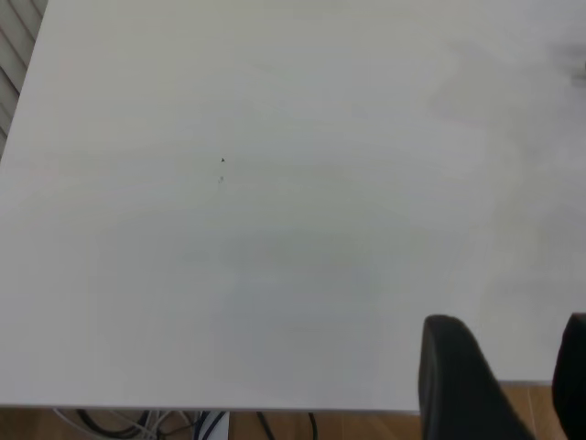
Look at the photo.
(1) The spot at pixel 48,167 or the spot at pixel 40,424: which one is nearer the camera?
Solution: the spot at pixel 48,167
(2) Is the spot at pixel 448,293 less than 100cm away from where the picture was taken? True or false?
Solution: true
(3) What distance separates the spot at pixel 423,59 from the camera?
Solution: 61.1cm
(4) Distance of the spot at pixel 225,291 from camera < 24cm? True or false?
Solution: false
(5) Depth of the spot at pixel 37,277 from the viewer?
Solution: 50.4cm
